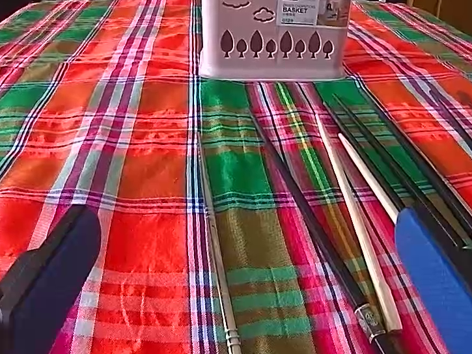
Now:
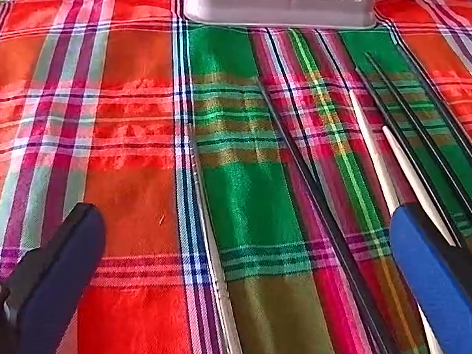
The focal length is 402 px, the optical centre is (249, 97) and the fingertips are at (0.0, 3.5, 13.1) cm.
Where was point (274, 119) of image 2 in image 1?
[258, 131]
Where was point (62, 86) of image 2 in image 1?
[110, 111]
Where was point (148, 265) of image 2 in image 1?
[163, 202]
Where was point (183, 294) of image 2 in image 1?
[185, 218]
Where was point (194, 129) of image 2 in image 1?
[201, 136]
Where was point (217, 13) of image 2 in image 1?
[222, 72]
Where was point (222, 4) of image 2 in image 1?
[225, 65]
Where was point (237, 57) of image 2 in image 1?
[235, 97]
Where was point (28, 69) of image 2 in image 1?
[84, 101]
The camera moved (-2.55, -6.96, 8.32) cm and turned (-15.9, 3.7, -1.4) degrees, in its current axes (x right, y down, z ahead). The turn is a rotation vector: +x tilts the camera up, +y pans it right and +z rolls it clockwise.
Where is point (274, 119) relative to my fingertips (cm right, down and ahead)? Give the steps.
Same point in image 1: (258, 131)
Lens distortion: small
Corrected for the turn = (258, 131) rotated by (15.9, -3.7, 1.4) degrees = (232, 18)
Parallax in y = 18 - 119 = -101 px
Pixels from centre = 18 - 97 = -79 px
Depth = (focal length * move down - pixels from centre * move ahead) / parallax = (402 * (-6.96) - (-79) * 8.32) / (-101) = (-2797.92 - (-657.28)) / (-101) = -2140.64 / (-101) = 21.2 cm
Right of the camera = (x - centre x) * depth / focal length = (274 - 249) * 21.2 / 402 = 1.3 cm
Down from the camera = (y - centre y) * depth / focal length = (119 - 97) * 21.2 / 402 = 1.2 cm
From the fingertips = (right, down, depth) - fingertips = (1.3, 1.2, 21.2) - (0.0, 3.5, 13.1) = (1.3, -2.3, 8.1) cm
Between the fingers? no
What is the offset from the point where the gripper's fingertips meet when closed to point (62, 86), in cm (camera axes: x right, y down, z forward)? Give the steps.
Same point in image 1: (110, 111)
Lens distortion: noticeable, but triangulation still works here
Corrected for the turn = (110, 111) rotated by (15.9, -3.7, 1.4) degrees = (76, -8)
Parallax in y = -8 - 86 = -94 px
Pixels from centre = -8 - 97 = -105 px
Depth = (focal length * move down - pixels from centre * move ahead) / parallax = (402 * (-6.96) - (-105) * 8.32) / (-94) = (-2797.92 - (-873.6)) / (-94) = -1924.32 / (-94) = 20.5 cm
Right of the camera ~ -10.3 cm
Down from the camera ~ -0.6 cm
From the fingertips = (right, down, depth) - fingertips = (-10.3, -0.6, 20.5) - (0.0, 3.5, 13.1) = (-10.3, -4.1, 7.4) cm
Between the fingers? no
